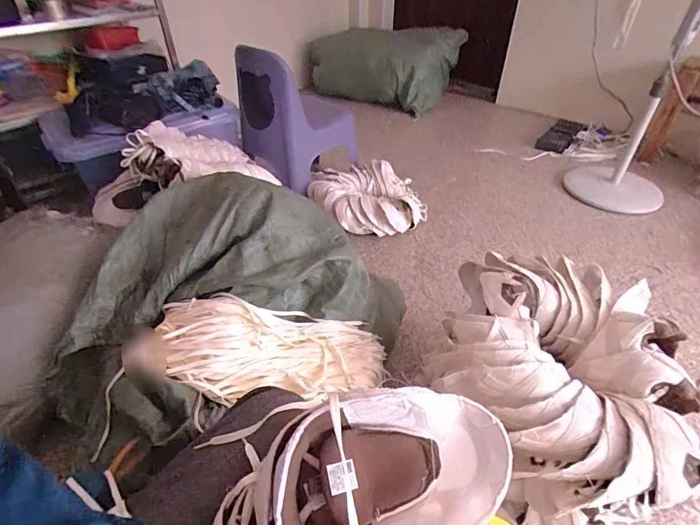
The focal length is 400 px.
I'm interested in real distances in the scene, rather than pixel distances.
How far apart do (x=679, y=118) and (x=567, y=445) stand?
1839 millimetres

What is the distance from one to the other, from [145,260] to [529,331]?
79.1cm

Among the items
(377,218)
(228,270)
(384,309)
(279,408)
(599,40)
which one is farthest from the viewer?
(599,40)

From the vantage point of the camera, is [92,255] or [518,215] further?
[518,215]

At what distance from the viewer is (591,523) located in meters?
0.599

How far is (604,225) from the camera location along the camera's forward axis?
1.435 meters

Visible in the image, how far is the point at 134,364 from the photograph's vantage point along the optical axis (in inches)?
28.14

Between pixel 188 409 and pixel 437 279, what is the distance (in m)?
0.816

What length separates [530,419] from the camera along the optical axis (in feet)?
1.865

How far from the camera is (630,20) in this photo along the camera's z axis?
1.839 m

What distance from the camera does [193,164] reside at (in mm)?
1093

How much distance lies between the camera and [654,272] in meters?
1.255

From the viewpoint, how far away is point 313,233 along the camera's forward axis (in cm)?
82.4

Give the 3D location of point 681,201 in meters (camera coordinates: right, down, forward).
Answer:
(1.317, -0.244, 1.586)

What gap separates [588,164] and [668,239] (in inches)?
18.35

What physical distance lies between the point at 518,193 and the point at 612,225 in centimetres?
34.0

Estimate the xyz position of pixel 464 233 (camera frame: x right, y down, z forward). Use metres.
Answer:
(0.401, -0.103, 1.403)

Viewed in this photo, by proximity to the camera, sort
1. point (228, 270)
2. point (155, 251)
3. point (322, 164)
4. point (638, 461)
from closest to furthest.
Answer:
point (638, 461) → point (228, 270) → point (155, 251) → point (322, 164)

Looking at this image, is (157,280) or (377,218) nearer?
(157,280)

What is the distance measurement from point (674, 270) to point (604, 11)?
1299mm

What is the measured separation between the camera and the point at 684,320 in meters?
1.129

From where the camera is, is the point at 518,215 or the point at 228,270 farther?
the point at 518,215

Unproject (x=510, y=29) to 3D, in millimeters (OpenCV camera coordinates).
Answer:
(833, -1207, 2067)
